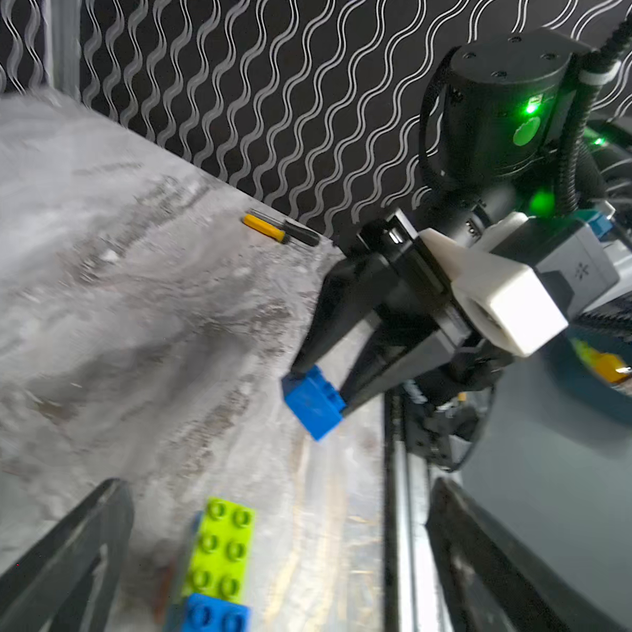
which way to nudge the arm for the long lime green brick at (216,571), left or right Left.
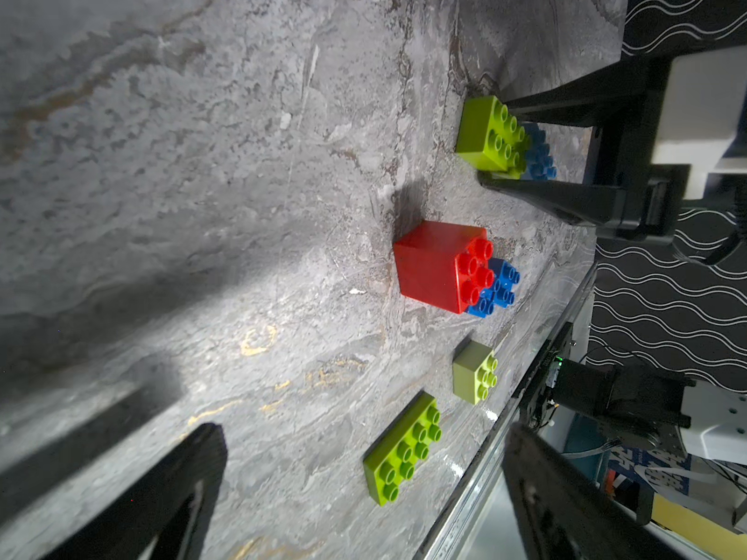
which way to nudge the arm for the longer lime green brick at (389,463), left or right Right.
